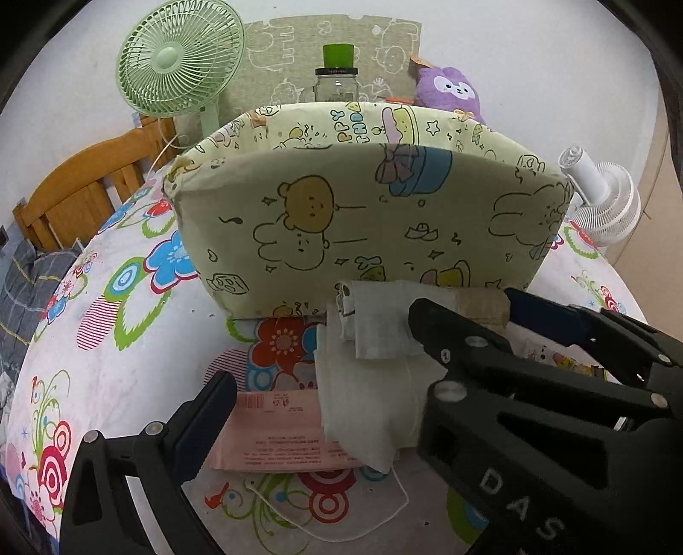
- Report the point-to-point distance between the spot at pixel (295,359) and the spot at pixel (354,357).
(1) 8.6 cm (2) 4.3 cm
- (2) 4.3 cm
- How far is the spot at pixel (306,439) from me, looking through this camera?
(1) 10.1 cm (2) 21.4 cm (3) 4.8 cm
- (1) 10.1 cm
- Give the depth of the spot at pixel (295,359) relative to the camera.
(1) 13.7 cm (2) 24.6 cm (3) 7.6 cm (4) 44.0 cm
- (1) 13.7 cm
- How far away does the spot at pixel (323,76) sit from the point where this was shot?
(1) 15.6 cm (2) 31.4 cm
- (2) 31.4 cm
- From the camera's point of view, how much farther is the spot at pixel (385,89) than the spot at pixel (354,357)?
(1) 14.9 cm (2) 32.6 cm
- (2) 32.6 cm
